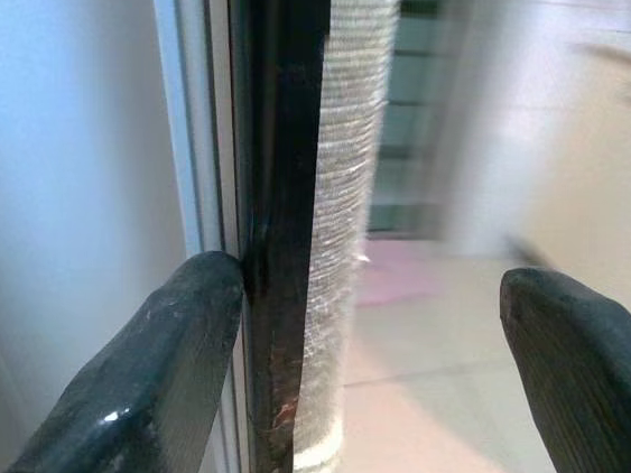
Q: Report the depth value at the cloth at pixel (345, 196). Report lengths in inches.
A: 3.9 in from the camera.
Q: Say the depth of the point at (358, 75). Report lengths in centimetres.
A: Estimated at 8.6 cm.
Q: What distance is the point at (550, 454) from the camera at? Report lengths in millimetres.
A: About 79 mm from the camera.
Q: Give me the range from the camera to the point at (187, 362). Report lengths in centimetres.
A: Estimated at 6.9 cm.
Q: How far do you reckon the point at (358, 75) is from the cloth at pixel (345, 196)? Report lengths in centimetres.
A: Best guess: 2.5 cm.
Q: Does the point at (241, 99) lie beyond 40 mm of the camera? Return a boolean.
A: True
